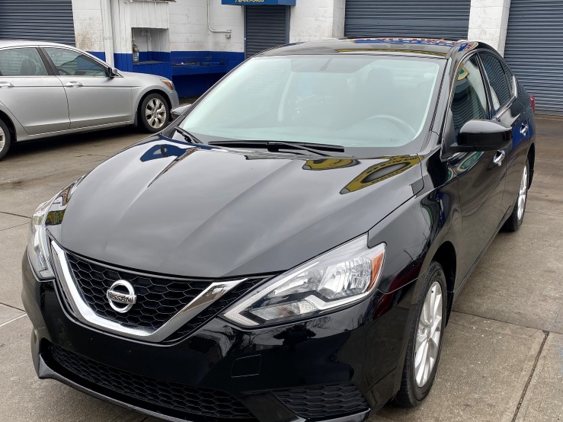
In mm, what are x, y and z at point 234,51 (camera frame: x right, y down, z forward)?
(-1186, -4025, 16110)

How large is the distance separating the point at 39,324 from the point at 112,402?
0.46 metres

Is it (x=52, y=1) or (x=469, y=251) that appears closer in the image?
(x=469, y=251)

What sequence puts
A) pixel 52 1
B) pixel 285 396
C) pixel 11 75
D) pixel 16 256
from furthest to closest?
pixel 52 1 → pixel 11 75 → pixel 16 256 → pixel 285 396

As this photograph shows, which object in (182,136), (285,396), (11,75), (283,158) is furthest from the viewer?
(11,75)

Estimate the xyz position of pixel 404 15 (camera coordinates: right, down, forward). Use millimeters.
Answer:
(2763, -4386, 14252)

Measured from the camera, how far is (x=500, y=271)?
454cm

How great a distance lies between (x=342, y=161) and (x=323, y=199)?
49 centimetres

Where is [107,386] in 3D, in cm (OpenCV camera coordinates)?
(-69, 70, 249)

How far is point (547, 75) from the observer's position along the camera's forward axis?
13127mm

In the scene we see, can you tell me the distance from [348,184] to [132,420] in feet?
4.72

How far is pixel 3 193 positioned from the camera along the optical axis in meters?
6.91

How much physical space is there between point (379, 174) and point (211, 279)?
3.30 feet

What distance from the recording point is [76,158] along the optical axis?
28.7ft

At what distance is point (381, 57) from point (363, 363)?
2130mm

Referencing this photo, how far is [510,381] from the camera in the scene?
121 inches

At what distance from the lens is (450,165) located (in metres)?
3.15

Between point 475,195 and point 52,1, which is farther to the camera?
point 52,1

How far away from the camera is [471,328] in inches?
144

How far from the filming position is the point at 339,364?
7.27 ft

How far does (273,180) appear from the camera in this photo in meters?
2.81

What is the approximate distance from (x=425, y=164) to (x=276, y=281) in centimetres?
113

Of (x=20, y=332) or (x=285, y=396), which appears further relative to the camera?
(x=20, y=332)
